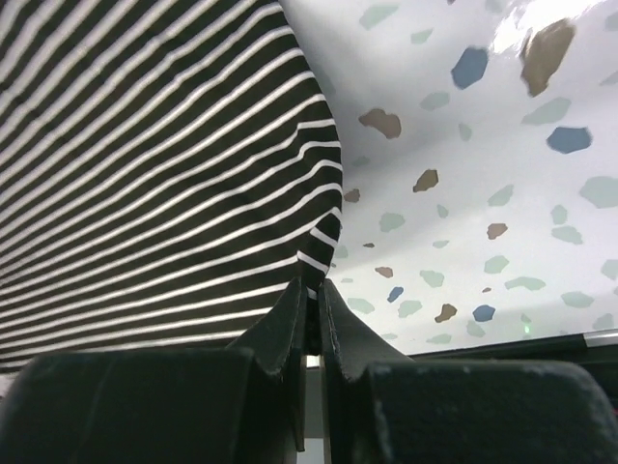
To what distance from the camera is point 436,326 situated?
248 millimetres

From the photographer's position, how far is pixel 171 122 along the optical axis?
185 mm

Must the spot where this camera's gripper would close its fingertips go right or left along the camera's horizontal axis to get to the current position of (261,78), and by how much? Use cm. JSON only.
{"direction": "left", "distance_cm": 2.3}

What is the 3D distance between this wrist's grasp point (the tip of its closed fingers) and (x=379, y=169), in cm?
7.1

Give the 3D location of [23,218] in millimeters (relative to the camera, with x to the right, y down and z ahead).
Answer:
(-196, -13, 251)

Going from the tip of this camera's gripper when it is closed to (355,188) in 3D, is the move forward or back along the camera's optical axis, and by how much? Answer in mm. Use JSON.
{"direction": "forward", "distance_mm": 47}

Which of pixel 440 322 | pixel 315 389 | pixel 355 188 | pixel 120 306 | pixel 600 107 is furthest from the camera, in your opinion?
pixel 315 389

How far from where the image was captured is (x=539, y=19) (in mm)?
131

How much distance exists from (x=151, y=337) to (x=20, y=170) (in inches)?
5.31

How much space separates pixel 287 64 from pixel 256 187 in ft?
0.199

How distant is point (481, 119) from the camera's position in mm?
158

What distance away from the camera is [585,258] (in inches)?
7.36

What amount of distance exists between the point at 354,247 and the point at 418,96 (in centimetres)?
9.4

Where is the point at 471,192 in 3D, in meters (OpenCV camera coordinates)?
(0.074, -0.022, 0.181)

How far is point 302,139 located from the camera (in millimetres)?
173

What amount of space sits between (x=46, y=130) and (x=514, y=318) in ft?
0.949

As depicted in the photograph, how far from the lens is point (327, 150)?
17.3 centimetres

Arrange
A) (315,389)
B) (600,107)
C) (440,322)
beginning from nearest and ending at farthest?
(600,107) → (440,322) → (315,389)

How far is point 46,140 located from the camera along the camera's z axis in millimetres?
212

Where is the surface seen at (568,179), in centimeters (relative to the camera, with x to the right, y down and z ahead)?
(11.0, -2.6, 16.4)

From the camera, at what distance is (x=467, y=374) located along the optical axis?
0.032 m

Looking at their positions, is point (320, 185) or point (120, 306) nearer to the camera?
point (320, 185)

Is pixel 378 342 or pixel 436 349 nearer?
pixel 378 342

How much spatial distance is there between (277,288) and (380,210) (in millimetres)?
72

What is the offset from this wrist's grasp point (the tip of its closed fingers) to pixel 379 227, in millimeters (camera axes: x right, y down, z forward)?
(35, -24, 59)

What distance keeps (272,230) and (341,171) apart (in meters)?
0.049
